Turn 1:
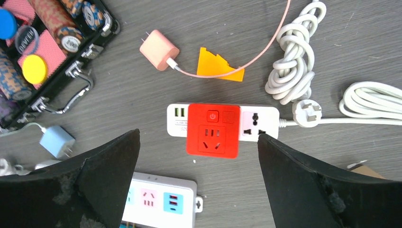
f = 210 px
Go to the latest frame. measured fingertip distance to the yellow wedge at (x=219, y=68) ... 6.1 inches.
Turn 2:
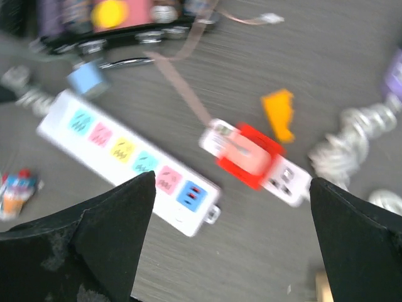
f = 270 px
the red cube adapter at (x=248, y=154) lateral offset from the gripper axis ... 0.5 inches right.
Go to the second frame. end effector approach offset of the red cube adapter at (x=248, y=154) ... 3.3 inches.
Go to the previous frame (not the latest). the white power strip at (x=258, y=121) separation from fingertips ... 6.0 inches.
